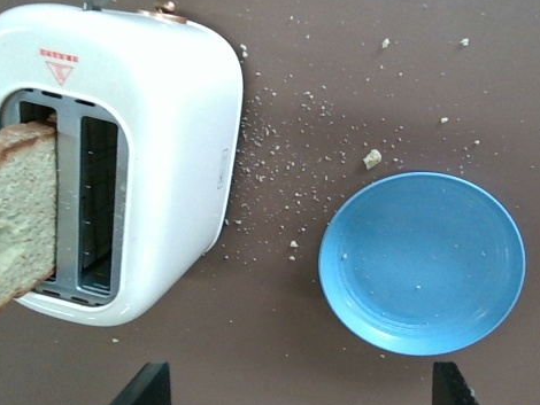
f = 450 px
With the boxy white toaster near (x=141, y=88) fixed, is moving the gripper to the right what it would take to align them? Yes or no?
Answer:
no
To reach the slice near (x=7, y=174), which vertical direction in the picture must the boxy white toaster near (x=141, y=88) travel?
Answer:
down
How far should the slice near (x=7, y=174) move left/right, up/down and forward/back, in the camera's frame, to reach where the blue plate near (x=423, y=262) is? Answer in metres.
Answer:
right: 0.280 / down: 0.076 / forward: 0.192
quick depth q: does the boxy white toaster near (x=141, y=88) need to go farther from the cam or closer to the cam to get to the blue plate near (x=423, y=262)?
Answer:
farther
